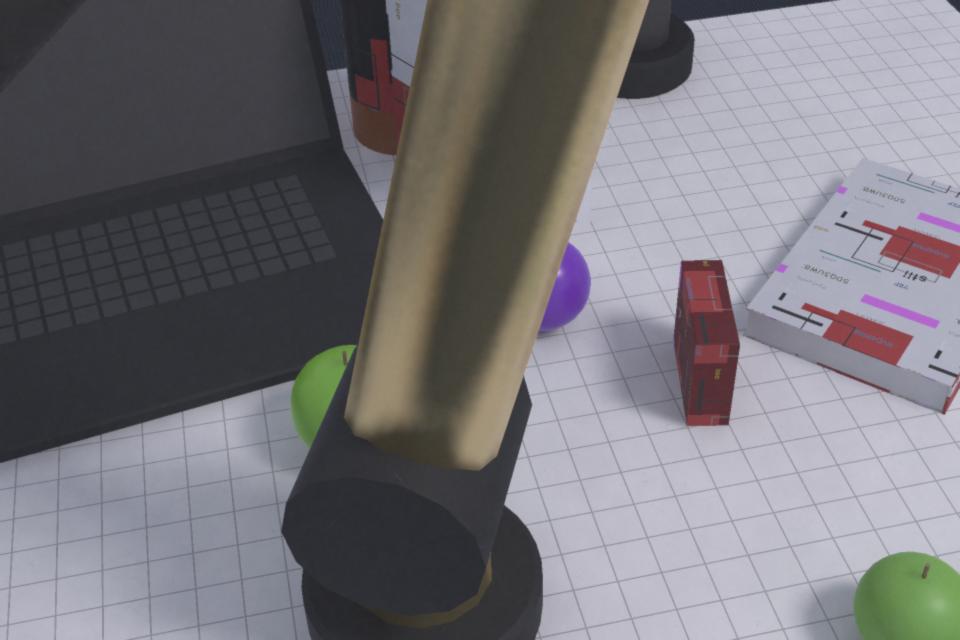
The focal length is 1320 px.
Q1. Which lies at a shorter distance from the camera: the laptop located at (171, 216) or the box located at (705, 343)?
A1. The box

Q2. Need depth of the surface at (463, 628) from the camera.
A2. Approximately 0.689 metres

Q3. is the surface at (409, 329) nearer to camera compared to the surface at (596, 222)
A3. Yes

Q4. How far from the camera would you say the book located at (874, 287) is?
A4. Approximately 0.897 metres

